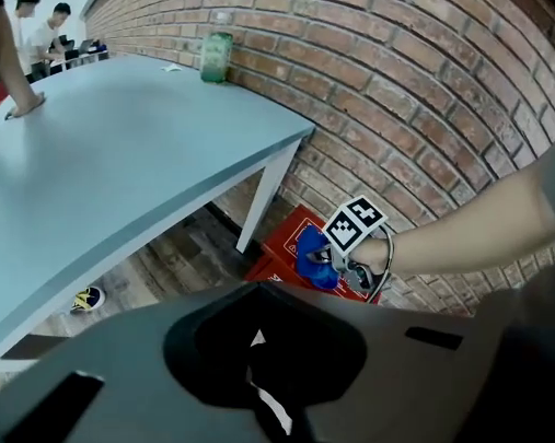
Q: What is the direct line distance between the pale blue table at [127, 165] and point [182, 98]? Reply in plain English.
A: The distance is about 9.1 in.
Q: How far off is point [323, 288] from point [268, 95]? Reply in plain English.
A: About 21.1 in, straight-line.
Q: Could you estimate how far point [309, 246] is from the camera? Reply in plain English.
A: Its depth is about 15.8 in.
Q: From this vantage point, how far off is the pale blue table at [127, 165]? Reply in plain English.
A: 5.5 in from the camera.
Q: farther from camera: point [311, 93] than point [182, 98]? Write 1 for yes and 0 for no.
A: 1
Q: the depth at point [323, 288]? Reply in plain English.
A: 15.4 in.
Q: I'd like the distance from the camera to point [268, 95]. Reply in plain English.
A: 15.4 in or so.
